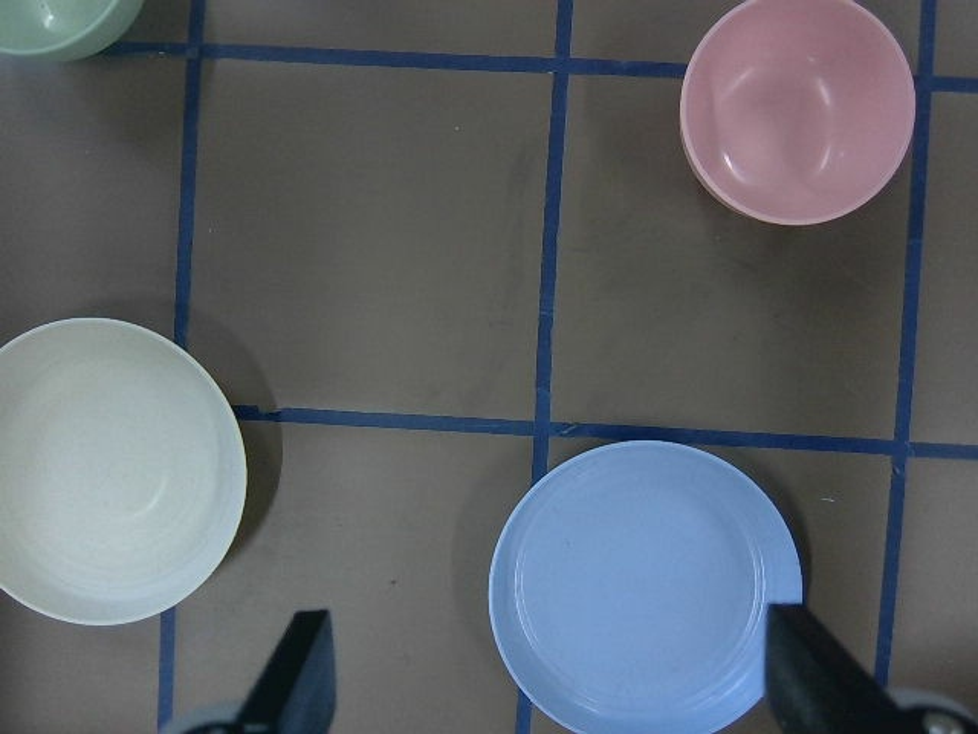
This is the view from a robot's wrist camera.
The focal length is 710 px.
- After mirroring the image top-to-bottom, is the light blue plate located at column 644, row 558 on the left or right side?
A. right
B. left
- A.
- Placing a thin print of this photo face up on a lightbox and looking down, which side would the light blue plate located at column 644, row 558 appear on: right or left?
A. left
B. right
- B.
